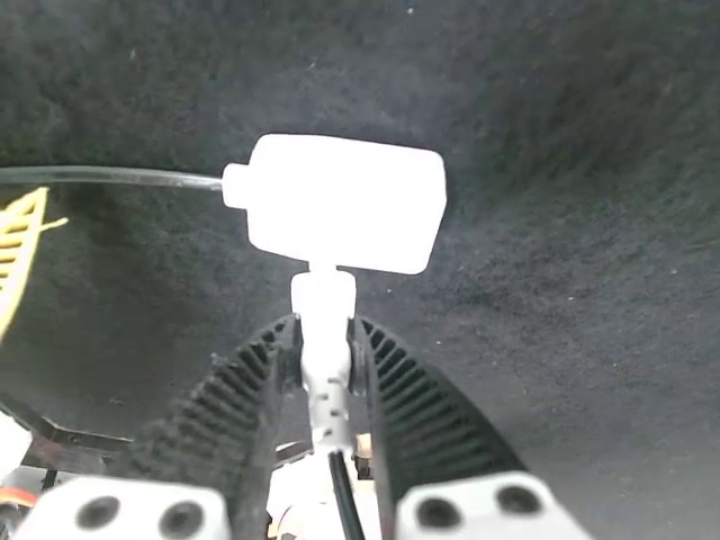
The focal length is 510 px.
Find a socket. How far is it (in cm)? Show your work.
Pixel: (343, 203)
Edges: (222, 186), (442, 215)
Span in pixels = √((442 - 222)² + (215 - 186)²) = 222 px
Physical span ≈ 5.8 cm
Depth = focal length · physical span / span in pixels = 510 · 5.8 / 222 = 13.3 cm
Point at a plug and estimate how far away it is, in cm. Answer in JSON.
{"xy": [324, 329], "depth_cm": 12.8}
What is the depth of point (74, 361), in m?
0.20
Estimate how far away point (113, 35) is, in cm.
11.5
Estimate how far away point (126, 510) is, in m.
0.07
